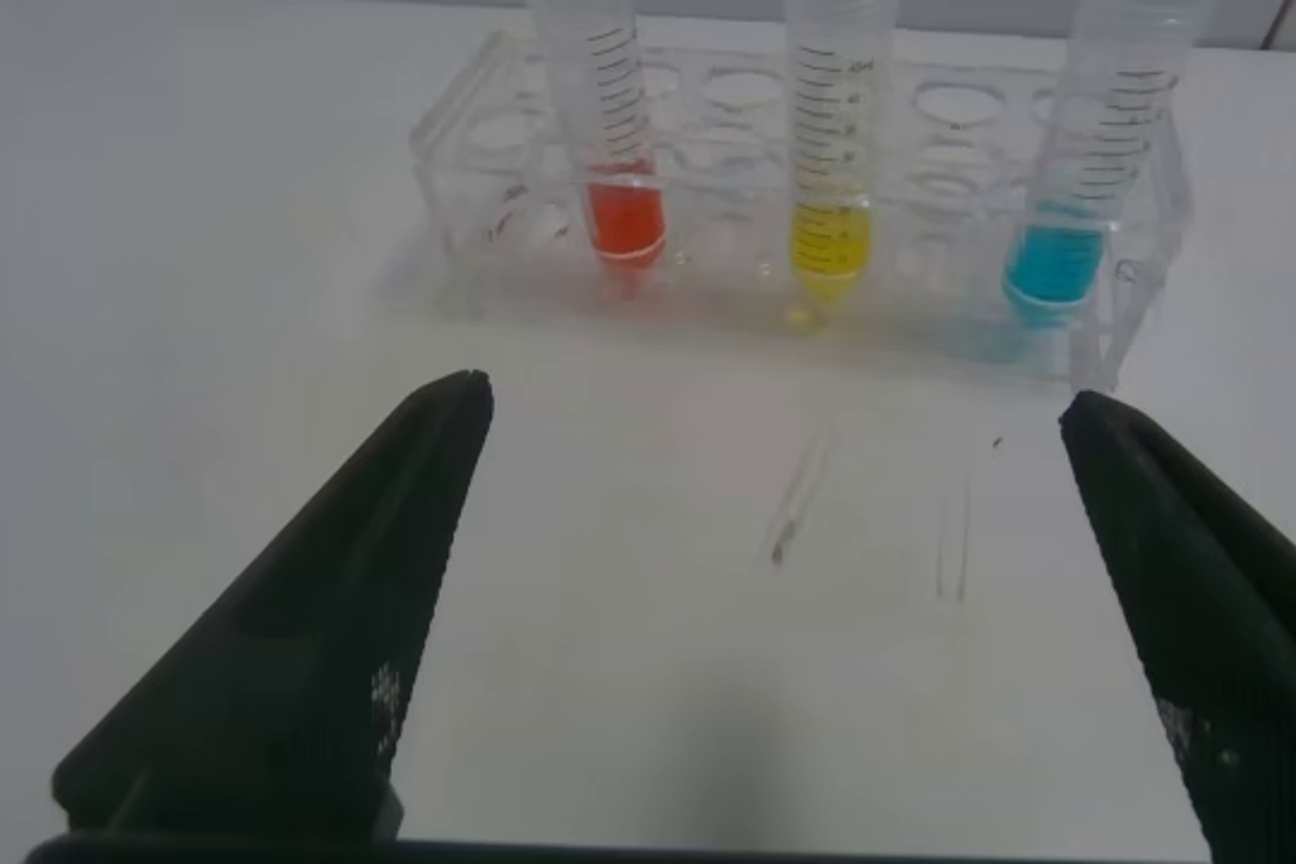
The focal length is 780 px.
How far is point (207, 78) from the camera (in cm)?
44.3
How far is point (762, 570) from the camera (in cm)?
23.3
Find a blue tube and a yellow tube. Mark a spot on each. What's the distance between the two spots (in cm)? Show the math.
Blue tube: at (1081, 181), depth: about 21.8 cm
Yellow tube: at (831, 157), depth: about 23.0 cm
Offset across the image: about 6.9 cm
Depth offset = 23.0 - 21.8 = 1.2 cm
Straight-line distance = sqrt(offset across the image^2 + depth offset^2) = sqrt(6.9^2 + 1.2^2) = 7.0 cm
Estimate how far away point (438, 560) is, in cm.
10.1
